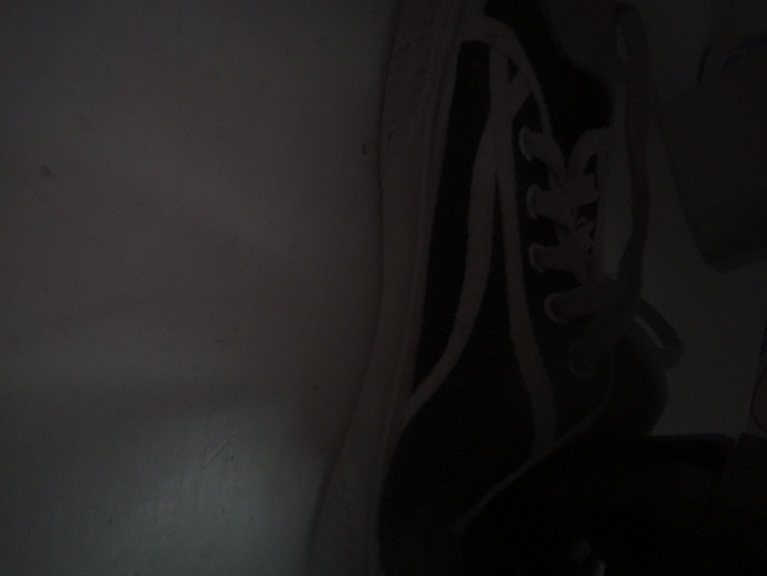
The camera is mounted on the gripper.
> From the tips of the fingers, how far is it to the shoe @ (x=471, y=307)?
2 in.
